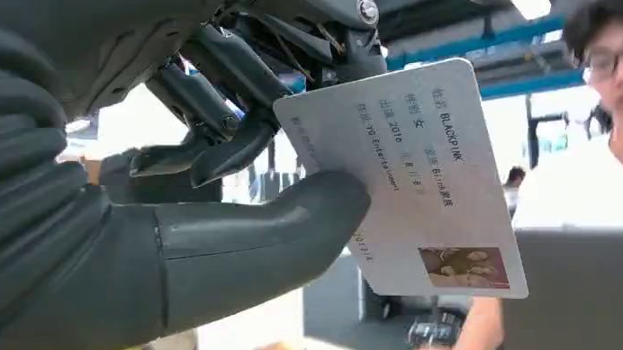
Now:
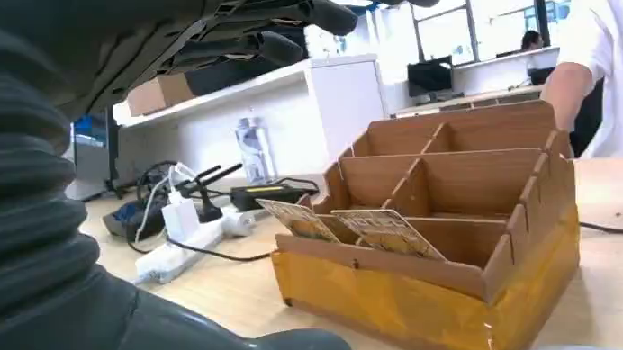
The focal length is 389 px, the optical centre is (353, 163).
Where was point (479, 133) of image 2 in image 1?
out of view
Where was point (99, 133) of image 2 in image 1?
hidden
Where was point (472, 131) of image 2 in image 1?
out of view
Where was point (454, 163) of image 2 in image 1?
out of view
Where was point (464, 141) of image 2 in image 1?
out of view
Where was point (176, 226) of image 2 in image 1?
out of view
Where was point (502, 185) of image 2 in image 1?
out of view
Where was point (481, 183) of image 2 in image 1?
out of view
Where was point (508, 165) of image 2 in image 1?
out of view
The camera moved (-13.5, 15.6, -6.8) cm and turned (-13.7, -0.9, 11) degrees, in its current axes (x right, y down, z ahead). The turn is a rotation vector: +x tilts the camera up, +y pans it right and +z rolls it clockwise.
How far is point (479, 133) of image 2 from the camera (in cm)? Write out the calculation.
Same point in image 1: out of view, so can't triangulate
Depth: about 34.3 cm
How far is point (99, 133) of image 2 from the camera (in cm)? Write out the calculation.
Same point in image 1: hidden, so can't triangulate
Depth: about 128.3 cm
